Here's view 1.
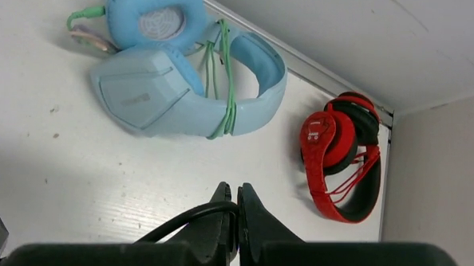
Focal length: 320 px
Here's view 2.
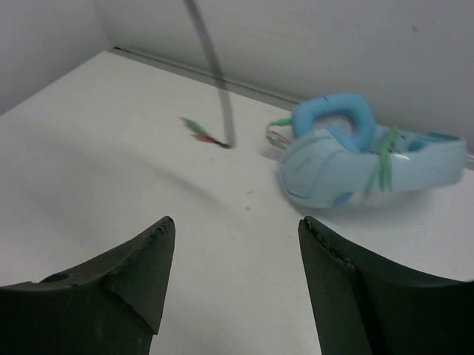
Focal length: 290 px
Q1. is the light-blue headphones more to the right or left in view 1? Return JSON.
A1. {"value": "left"}

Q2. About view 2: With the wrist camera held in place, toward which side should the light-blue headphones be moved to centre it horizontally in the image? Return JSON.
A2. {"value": "left"}

